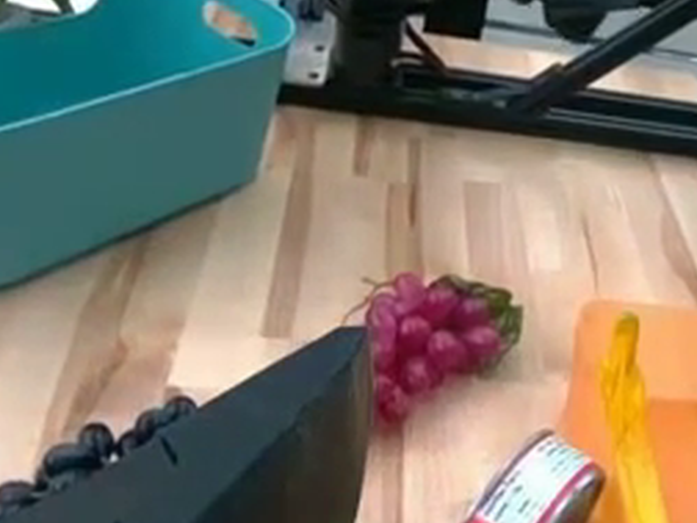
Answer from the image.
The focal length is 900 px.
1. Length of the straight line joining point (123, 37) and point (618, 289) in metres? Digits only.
0.420
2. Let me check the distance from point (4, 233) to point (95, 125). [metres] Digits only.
0.077
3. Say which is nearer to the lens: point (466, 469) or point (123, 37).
point (466, 469)
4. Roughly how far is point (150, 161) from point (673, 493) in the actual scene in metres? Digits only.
0.367
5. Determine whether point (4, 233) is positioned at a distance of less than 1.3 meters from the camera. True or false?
True.
